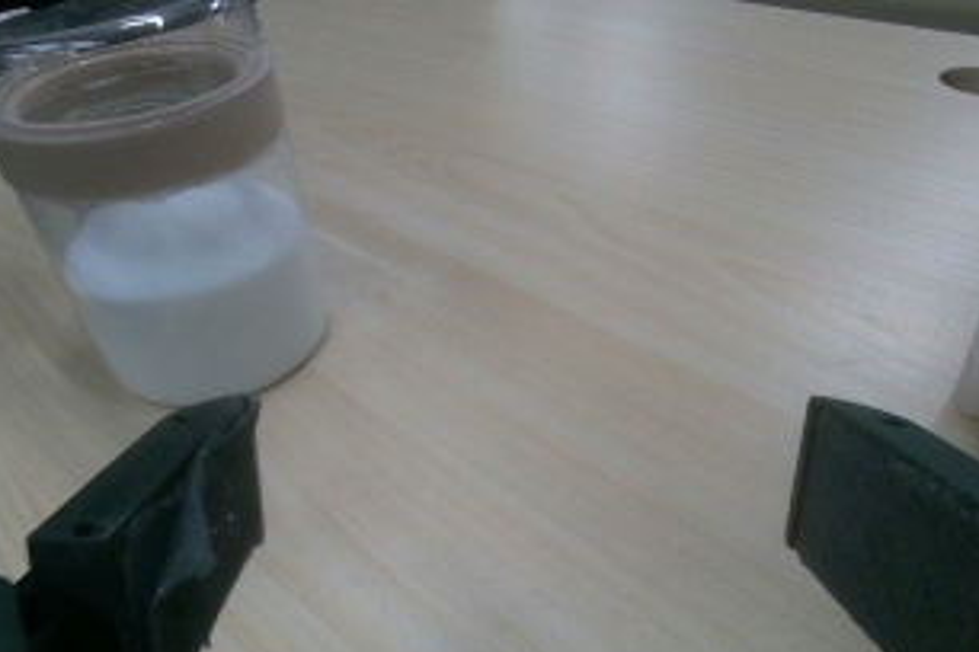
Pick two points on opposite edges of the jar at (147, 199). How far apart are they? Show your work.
Actual size ≈ 7.4 cm
Opposite edges: (37, 229), (294, 161)
Size in pixels = √((294 - 37)² + (229 - 161)²) = 266 px
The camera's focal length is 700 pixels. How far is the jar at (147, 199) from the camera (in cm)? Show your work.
Distance = focal length · actual size / size in pixels = 700 · 7.4 / 266 = 19.5 cm
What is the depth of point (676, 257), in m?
0.275
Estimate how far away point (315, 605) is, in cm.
17.5
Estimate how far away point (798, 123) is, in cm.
35.4
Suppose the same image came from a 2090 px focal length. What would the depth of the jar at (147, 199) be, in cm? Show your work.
Distance = focal length · actual size / size in pixels = 2090 · 7.4 / 266 = 58.1 cm
